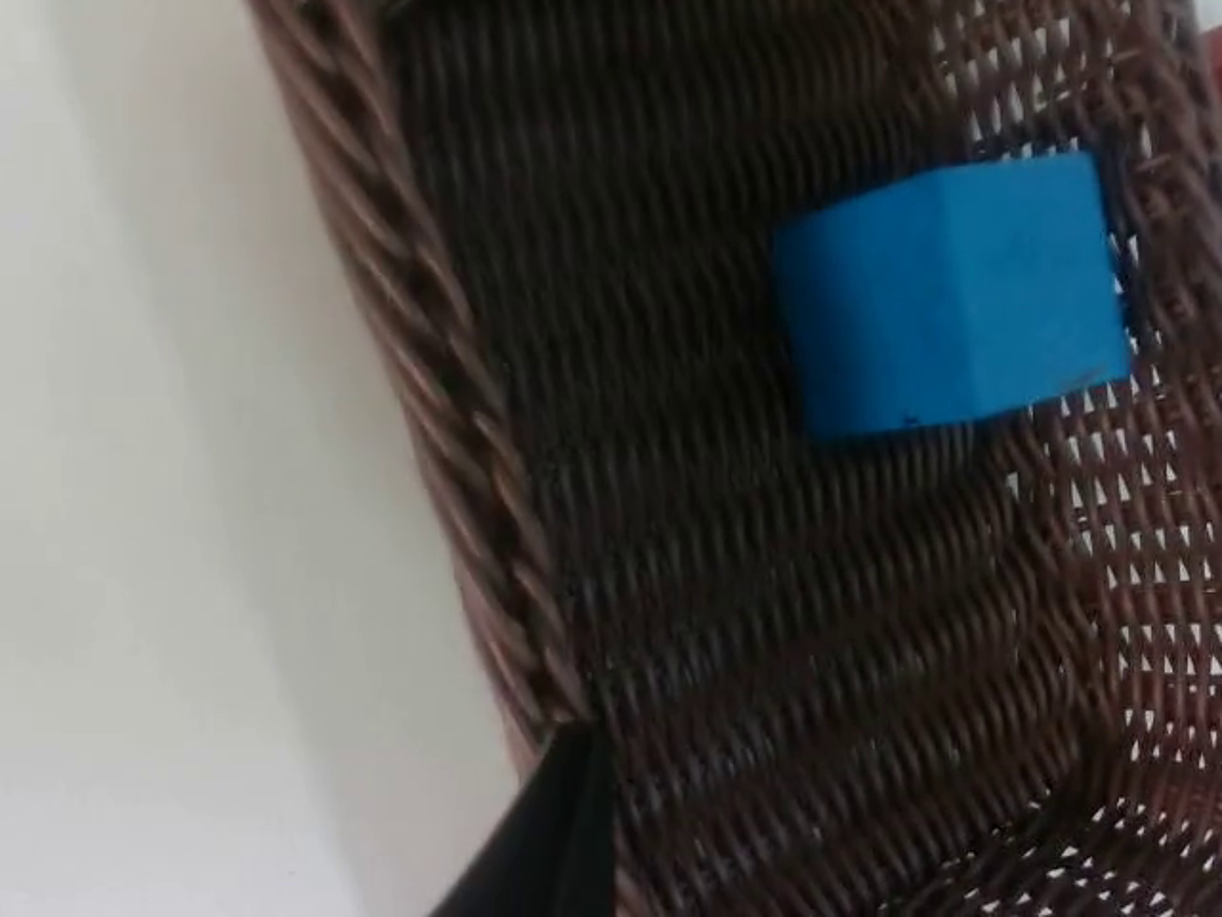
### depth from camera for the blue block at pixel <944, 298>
22.9 centimetres

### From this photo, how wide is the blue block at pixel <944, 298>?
4.9 centimetres

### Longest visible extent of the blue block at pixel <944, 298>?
7.9 centimetres

